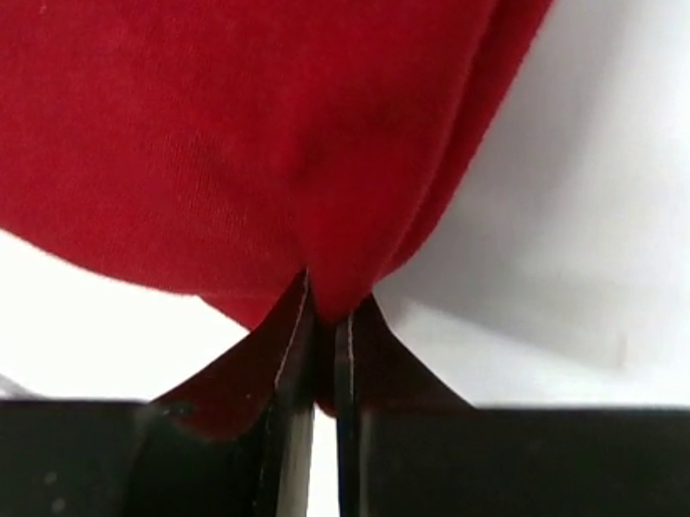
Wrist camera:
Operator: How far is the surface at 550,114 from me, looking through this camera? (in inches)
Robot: I'd estimate 4.4 inches.
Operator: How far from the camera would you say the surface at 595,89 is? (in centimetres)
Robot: About 10.6 centimetres.
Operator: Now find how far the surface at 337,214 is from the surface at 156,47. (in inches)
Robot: Roughly 2.0 inches in a straight line.
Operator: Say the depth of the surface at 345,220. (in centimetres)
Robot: It's about 12.6 centimetres away.
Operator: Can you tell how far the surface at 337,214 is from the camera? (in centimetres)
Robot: 12.7 centimetres or so.
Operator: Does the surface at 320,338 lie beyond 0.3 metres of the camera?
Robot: Nope
